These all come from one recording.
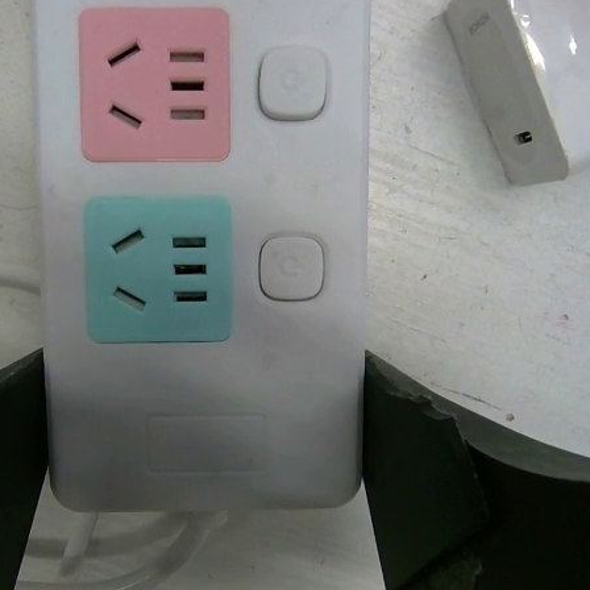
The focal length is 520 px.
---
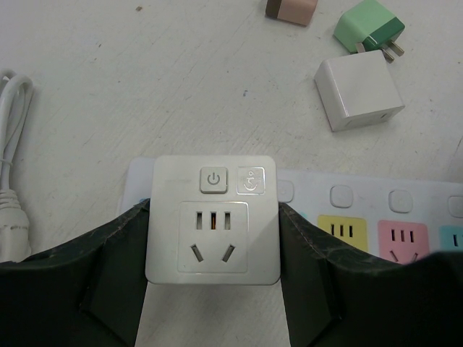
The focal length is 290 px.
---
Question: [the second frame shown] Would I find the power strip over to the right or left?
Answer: right

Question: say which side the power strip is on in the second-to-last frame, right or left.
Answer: left

